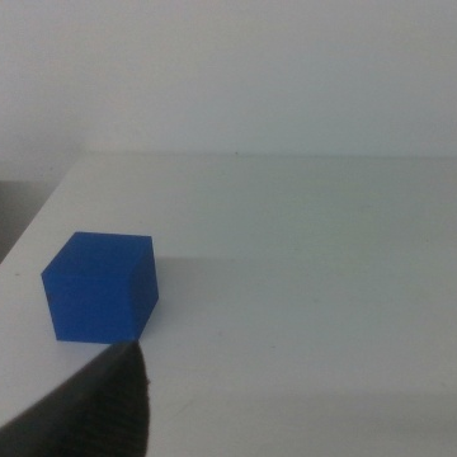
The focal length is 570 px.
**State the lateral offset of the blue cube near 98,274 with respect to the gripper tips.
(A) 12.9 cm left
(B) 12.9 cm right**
(A) 12.9 cm left

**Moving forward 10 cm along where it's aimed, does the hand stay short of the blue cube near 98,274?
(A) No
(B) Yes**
(B) Yes

